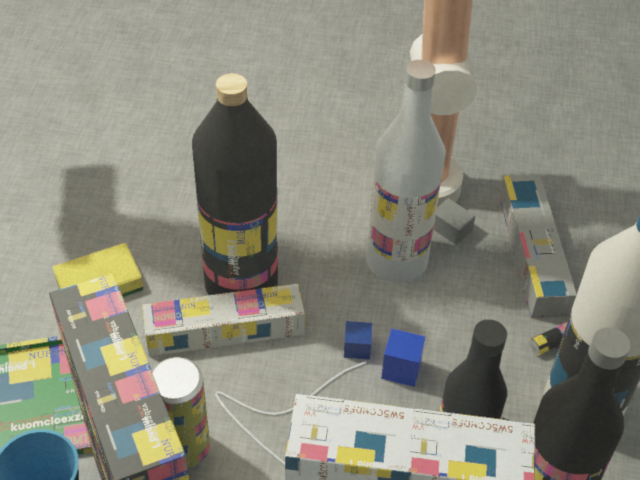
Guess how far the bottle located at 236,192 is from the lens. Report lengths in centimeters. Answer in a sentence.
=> I'd say 109.4 centimeters.
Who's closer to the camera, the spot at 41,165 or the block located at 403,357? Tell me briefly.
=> The block located at 403,357, it seems.
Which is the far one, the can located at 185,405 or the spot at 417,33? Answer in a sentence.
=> The spot at 417,33 is the farther one.
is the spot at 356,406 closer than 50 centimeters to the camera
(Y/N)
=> N
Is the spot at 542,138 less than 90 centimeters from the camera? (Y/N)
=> N
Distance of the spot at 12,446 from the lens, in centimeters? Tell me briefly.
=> Maybe 102.9 centimeters.
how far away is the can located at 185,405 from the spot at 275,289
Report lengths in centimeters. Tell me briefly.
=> Around 23.6 centimeters.
